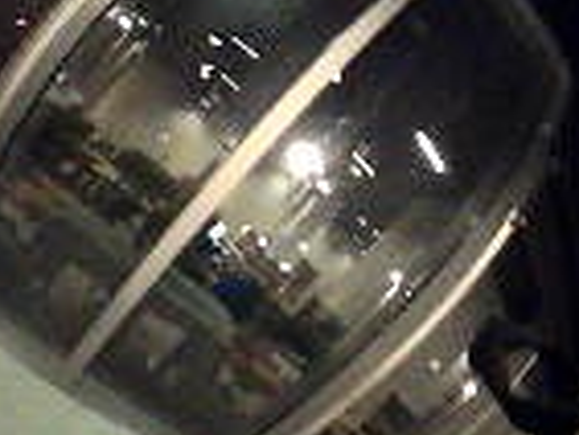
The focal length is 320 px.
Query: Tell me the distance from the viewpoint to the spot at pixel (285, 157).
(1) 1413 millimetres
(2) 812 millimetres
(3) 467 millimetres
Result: 2
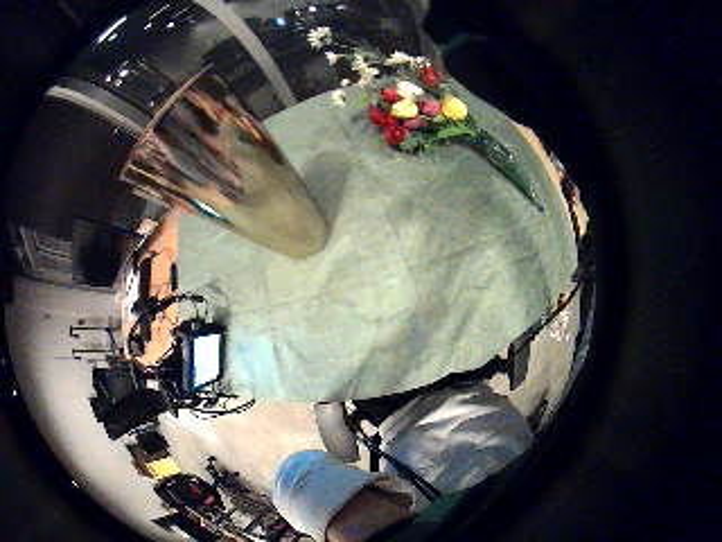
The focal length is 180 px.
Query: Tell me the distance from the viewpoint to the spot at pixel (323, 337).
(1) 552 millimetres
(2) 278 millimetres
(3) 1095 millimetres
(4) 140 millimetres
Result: 2
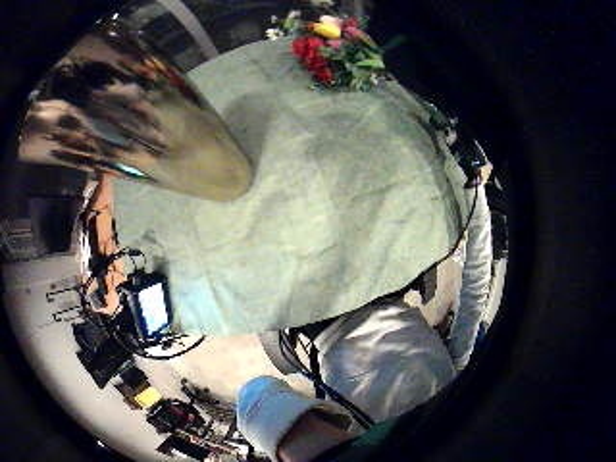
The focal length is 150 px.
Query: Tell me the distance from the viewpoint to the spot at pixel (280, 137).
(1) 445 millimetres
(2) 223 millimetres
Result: 2
